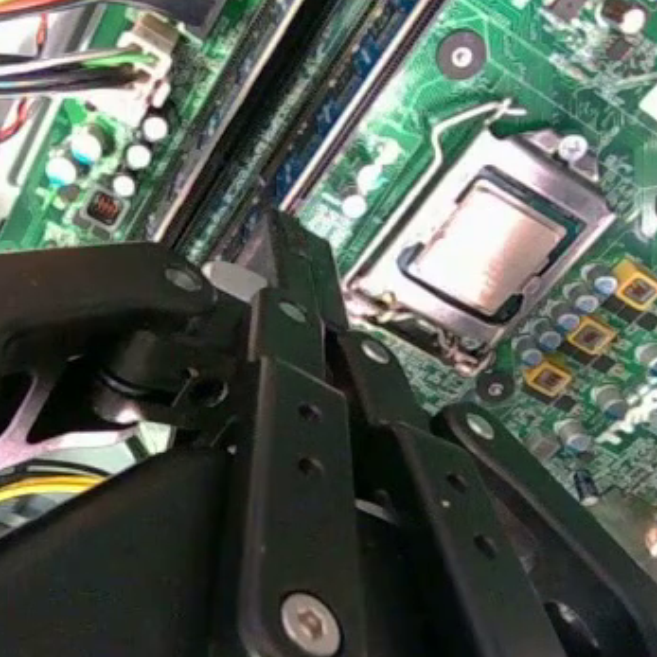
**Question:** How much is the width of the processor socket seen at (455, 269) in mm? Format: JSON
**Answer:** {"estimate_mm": 65}

